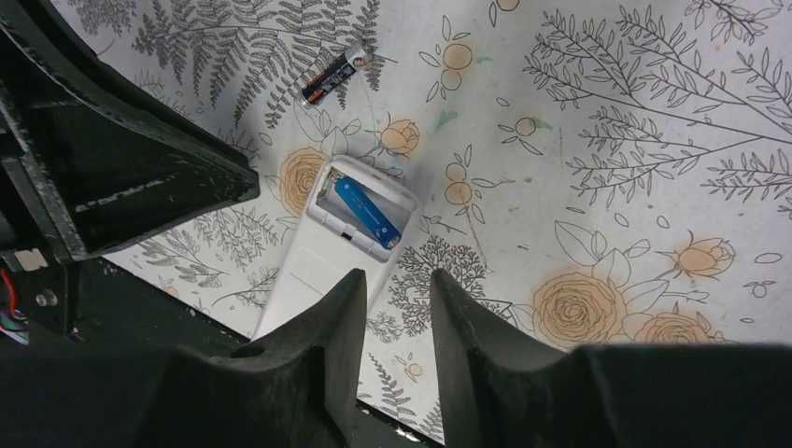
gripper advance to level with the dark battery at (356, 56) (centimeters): 9.5
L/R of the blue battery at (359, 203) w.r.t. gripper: left
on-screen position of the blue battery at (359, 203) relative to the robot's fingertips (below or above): above
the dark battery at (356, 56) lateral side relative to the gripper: left
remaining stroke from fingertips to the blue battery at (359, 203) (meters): 0.049
